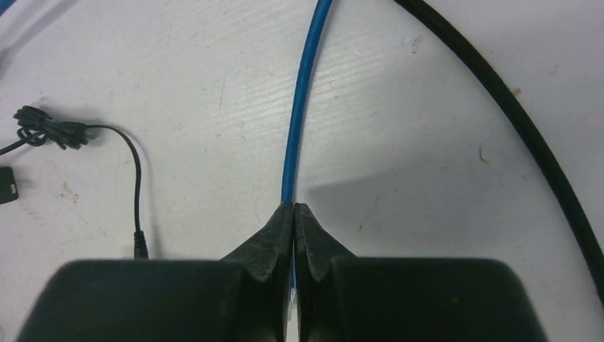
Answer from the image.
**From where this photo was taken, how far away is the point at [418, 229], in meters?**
The camera sees the point at [418, 229] at a depth of 0.153 m.

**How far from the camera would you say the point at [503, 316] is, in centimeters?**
The point at [503, 316] sits 3.0 cm from the camera.

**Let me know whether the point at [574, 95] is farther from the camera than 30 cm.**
no

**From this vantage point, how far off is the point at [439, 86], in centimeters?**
The estimated depth of the point at [439, 86] from the camera is 13.6 cm.

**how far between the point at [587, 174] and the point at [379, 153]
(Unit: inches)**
Going straight from the point at [587, 174] to the point at [379, 153] covers 3.4 in.

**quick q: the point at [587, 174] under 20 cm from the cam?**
yes

